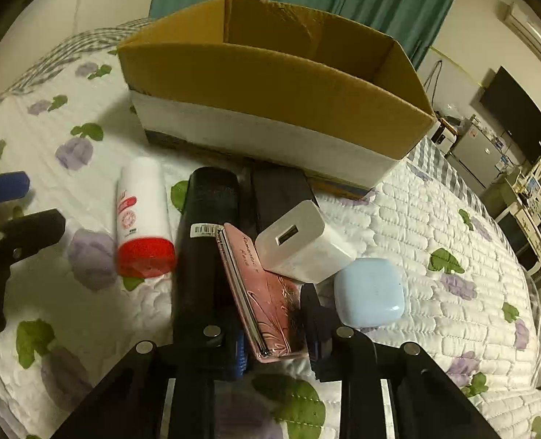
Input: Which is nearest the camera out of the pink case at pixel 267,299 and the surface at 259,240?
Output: The nearer one is the pink case at pixel 267,299.
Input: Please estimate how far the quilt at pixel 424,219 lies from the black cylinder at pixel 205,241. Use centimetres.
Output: I get 19.7 centimetres.
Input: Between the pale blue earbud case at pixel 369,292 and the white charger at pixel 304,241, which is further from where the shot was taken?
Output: The pale blue earbud case is the farther one.
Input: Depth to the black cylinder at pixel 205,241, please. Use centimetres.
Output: 12.9 centimetres from the camera.
